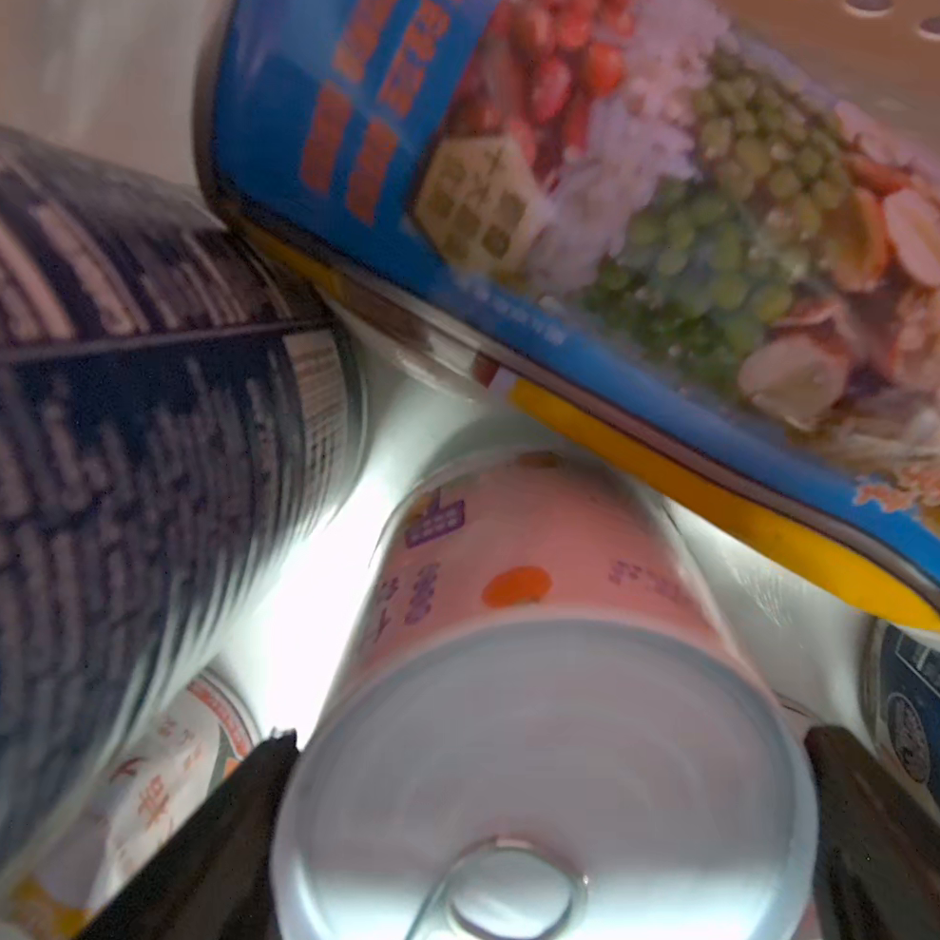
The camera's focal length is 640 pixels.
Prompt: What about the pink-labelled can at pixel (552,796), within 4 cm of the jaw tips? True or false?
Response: True.

